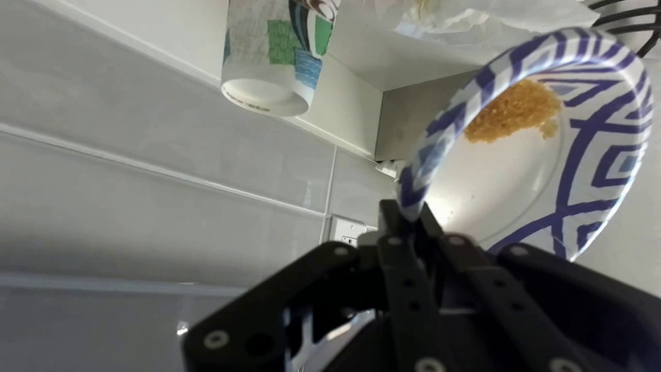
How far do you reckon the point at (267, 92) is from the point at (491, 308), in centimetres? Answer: Best guess: 20.8 centimetres.
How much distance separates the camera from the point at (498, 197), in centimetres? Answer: It's 18.3 centimetres away.
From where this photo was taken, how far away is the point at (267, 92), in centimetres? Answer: The point at (267, 92) sits about 25.6 centimetres away.
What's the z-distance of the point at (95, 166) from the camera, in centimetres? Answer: The depth is 31.3 centimetres.
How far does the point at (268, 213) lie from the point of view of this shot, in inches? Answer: About 17.2 inches from the camera.
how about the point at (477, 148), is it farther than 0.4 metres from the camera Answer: Nope
